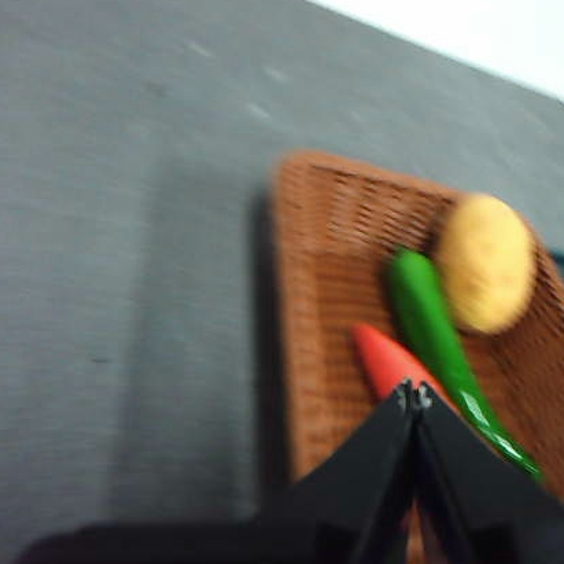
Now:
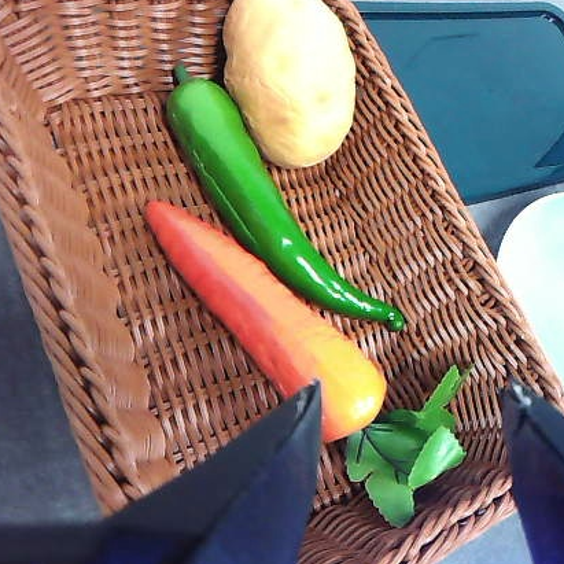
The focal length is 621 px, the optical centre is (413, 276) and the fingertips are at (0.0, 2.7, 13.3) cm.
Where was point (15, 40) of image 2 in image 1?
[295, 198]
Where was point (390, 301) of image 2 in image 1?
[531, 461]
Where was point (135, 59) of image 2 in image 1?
[368, 233]
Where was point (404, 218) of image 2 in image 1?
[557, 391]
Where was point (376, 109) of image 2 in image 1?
[547, 304]
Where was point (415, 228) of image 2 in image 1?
out of view
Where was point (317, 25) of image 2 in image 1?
[513, 230]
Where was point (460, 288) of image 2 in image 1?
out of view
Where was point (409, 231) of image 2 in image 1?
[561, 402]
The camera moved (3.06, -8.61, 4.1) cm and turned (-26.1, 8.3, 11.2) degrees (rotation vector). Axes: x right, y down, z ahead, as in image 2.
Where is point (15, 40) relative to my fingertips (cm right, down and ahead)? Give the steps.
In image 1: (295, 198)
Lens distortion: small
With the camera's turn undone = (295, 198) rotated by (26.1, -8.3, -11.2) degrees = (118, -98)
Parallax in y = -98 - 40 = -138 px
Pixels from centre = -98 - 276 = -374 px
Depth = (focal length * move down - pixels from centre * move ahead) / parallax = (621 * (-8.61) - (-374) * 4.1) / (-138) = (-5346.81 - (-1533.4)) / (-138) = -3813.41 / (-138) = 27.6 cm
Right of the camera = (x - centre x) * depth / focal length = (15 - 413) * 27.6 / 621 = -17.7 cm
Down from the camera = (y - centre y) * depth / focal length = (40 - 276) * 27.6 / 621 = -10.5 cm
From the fingertips = (right, down, depth) - fingertips = (-17.7, -10.5, 27.6) - (0.0, 2.7, 13.3) = (-17.7, -13.2, 14.3) cm
Between the fingers? no
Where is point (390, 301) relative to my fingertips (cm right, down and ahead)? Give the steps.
In image 1: (531, 461)
Lens distortion: small
With the camera's turn undone = (531, 461) rotated by (26.1, -8.3, -11.2) degrees = (442, 156)
Parallax in y = 156 - 301 = -145 px
Pixels from centre = 156 - 276 = -120 px
Depth = (focal length * move down - pixels from centre * move ahead) / parallax = (621 * (-8.61) - (-120) * 4.1) / (-145) = (-5346.81 - (-492)) / (-145) = -4854.81 / (-145) = 33.5 cm
Right of the camera = (x - centre x) * depth / focal length = (390 - 413) * 33.5 / 621 = -1.2 cm
Down from the camera = (y - centre y) * depth / focal length = (301 - 276) * 33.5 / 621 = 1.3 cm
From the fingertips = (right, down, depth) - fingertips = (-1.2, 1.3, 33.5) - (0.0, 2.7, 13.3) = (-1.2, -1.4, 20.2) cm
Between the fingers? no
